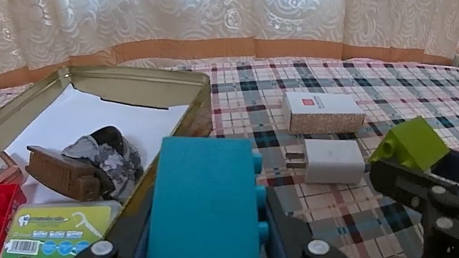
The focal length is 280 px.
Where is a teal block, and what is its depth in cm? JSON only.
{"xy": [203, 246], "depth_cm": 8.6}
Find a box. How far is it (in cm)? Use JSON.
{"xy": [307, 112], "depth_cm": 24.7}
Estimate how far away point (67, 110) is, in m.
0.290
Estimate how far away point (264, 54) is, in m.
0.418
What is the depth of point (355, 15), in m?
0.374
